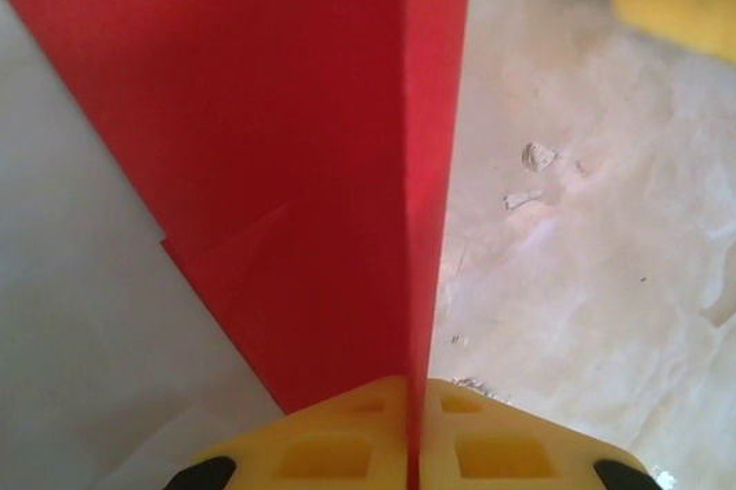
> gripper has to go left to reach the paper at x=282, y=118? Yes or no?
yes
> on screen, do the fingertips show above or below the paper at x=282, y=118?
The fingertips appear below the paper at x=282, y=118 in the photo.
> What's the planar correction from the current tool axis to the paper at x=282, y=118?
It's 2.2 centimetres to the left and 4.5 centimetres up in the gripper's frame.
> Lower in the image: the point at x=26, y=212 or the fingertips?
The fingertips are lower in the image.
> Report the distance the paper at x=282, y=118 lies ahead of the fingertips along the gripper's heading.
Still 1.8 centimetres.
